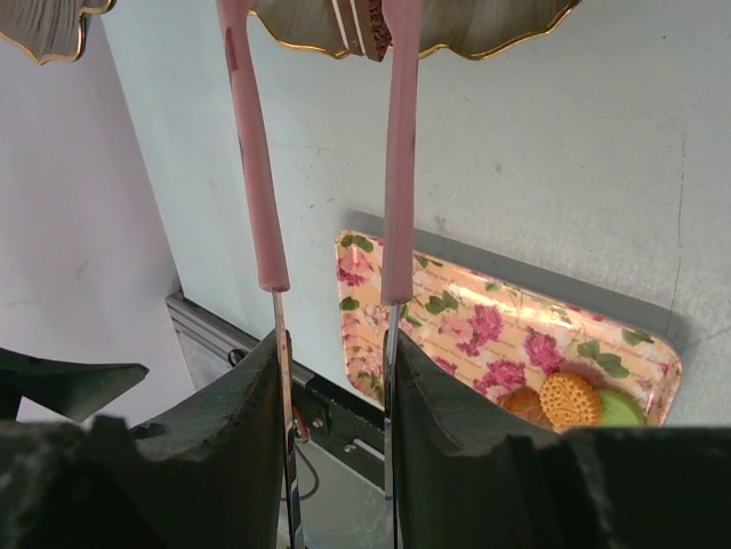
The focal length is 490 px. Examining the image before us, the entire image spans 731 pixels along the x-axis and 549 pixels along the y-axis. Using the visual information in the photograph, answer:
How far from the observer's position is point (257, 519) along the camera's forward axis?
9.2 centimetres

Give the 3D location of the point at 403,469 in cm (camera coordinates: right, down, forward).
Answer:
(0.8, 4.4, 11.0)

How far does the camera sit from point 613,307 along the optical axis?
1.126 feet

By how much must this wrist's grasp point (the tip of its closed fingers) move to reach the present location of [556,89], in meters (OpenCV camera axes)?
(0.125, -0.130, 0.154)

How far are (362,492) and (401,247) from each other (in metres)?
0.678

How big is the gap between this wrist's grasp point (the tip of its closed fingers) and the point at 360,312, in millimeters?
376

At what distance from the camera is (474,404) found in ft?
0.288

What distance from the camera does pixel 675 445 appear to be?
34 millimetres

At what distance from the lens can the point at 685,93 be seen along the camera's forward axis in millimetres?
264

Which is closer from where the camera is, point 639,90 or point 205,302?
point 639,90

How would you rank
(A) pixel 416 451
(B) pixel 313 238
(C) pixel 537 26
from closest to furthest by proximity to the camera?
(A) pixel 416 451, (C) pixel 537 26, (B) pixel 313 238

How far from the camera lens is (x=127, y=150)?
0.751m

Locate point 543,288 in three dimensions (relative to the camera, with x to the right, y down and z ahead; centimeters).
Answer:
(13.1, 1.1, 37.1)

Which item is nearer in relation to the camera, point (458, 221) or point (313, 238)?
point (458, 221)

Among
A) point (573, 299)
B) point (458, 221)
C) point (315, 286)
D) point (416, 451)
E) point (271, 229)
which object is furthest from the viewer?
point (315, 286)

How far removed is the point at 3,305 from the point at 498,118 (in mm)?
721

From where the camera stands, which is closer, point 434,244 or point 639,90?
point 639,90

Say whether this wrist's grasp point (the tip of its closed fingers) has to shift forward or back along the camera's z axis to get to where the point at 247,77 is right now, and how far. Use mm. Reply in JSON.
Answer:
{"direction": "back", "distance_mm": 34}

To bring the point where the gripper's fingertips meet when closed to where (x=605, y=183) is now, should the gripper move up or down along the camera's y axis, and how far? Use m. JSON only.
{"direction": "up", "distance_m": 0.074}

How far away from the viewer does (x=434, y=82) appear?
1.156 feet

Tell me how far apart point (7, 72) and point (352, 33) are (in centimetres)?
61.2

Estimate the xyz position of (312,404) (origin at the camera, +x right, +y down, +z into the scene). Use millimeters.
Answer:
(-75, 181, 683)

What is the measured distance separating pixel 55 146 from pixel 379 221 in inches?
20.47

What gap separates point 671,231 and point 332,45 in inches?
8.83

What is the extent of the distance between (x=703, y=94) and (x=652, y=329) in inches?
5.87

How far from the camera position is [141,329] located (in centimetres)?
87.4

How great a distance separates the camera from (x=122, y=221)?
781 millimetres
